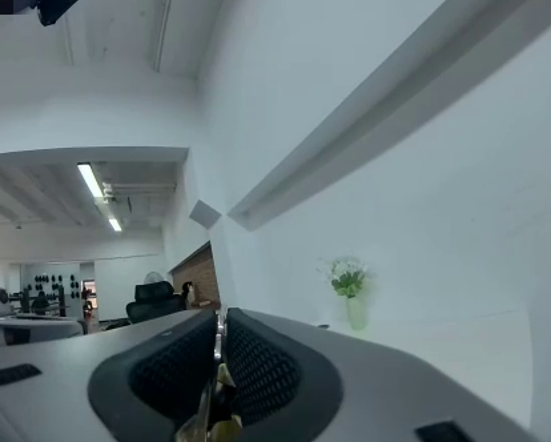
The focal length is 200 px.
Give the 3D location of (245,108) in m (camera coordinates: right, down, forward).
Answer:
(-0.157, -0.677, 1.099)

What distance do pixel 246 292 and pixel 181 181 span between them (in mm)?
2556

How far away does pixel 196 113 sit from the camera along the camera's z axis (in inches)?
68.58

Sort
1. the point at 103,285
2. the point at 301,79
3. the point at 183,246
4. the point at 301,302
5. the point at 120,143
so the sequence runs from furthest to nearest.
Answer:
the point at 103,285 → the point at 183,246 → the point at 120,143 → the point at 301,302 → the point at 301,79

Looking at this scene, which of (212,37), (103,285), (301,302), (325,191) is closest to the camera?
(325,191)

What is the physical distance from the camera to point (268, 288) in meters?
1.378

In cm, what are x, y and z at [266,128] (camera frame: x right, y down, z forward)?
(-3.0, -46.2, 95.6)

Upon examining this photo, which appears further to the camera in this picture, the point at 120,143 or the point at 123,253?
the point at 123,253

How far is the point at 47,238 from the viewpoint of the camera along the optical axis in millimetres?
3686

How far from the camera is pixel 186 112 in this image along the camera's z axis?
1686 mm

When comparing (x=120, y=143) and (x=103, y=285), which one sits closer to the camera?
(x=120, y=143)

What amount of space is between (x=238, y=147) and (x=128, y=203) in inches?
161.87

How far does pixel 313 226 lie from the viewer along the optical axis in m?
1.001

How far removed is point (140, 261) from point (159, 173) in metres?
3.329

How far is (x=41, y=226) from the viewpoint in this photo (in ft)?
11.956

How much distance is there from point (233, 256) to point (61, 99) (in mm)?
2106

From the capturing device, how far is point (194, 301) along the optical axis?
2879 millimetres

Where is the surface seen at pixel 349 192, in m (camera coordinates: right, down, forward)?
(0.302, -0.113, 0.819)

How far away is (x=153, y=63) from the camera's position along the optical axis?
60.19 inches

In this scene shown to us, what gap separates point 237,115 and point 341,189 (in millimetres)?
821

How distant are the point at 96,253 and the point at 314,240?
645.0 cm

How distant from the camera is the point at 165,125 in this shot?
4.972 feet

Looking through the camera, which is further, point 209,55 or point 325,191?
point 209,55
